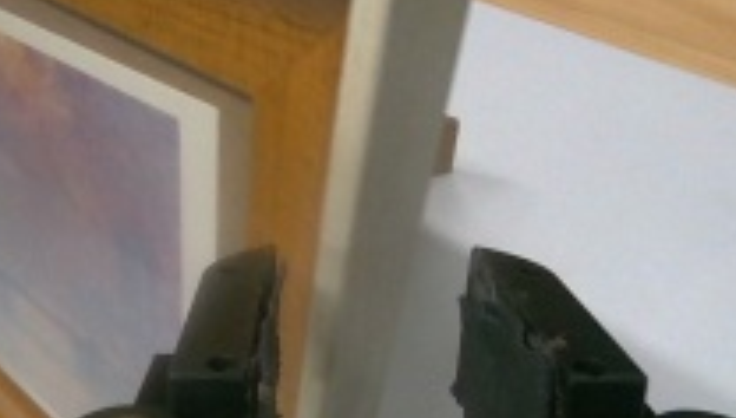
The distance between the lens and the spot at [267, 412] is 79 mm.
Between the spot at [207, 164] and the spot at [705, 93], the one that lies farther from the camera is the spot at [705, 93].
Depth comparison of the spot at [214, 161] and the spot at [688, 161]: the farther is the spot at [688, 161].
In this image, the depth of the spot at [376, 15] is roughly 86 mm.
